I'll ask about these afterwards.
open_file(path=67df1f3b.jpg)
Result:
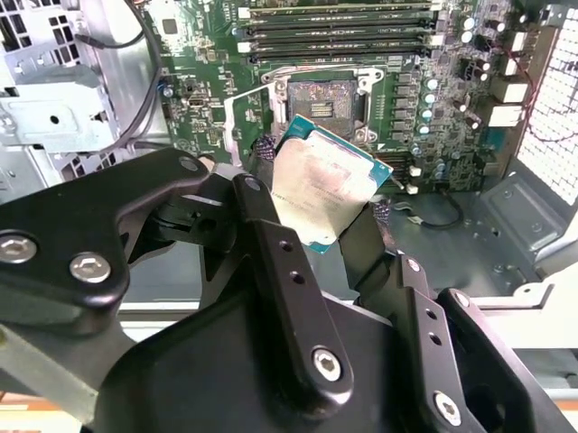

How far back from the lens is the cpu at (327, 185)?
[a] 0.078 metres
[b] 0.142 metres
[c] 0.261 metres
[b]
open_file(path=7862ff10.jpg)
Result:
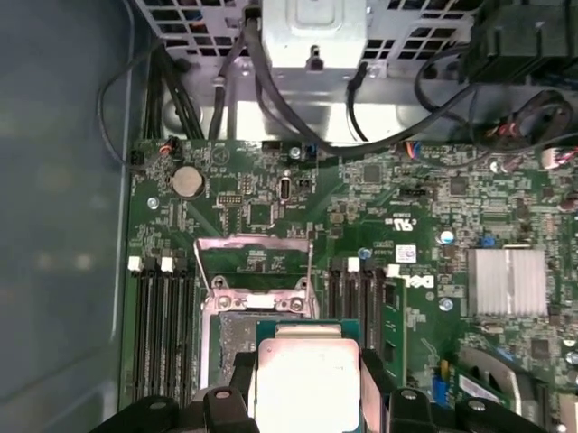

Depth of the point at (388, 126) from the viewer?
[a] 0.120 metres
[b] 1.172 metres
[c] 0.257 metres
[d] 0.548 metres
[c]
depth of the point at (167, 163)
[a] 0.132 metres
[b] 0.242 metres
[b]
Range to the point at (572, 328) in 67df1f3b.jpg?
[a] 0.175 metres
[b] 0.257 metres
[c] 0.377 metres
[b]
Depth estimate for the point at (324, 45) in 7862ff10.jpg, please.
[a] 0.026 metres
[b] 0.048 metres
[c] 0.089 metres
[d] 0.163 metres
[d]
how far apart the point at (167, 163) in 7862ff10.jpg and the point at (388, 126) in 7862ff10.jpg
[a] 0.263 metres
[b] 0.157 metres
[b]
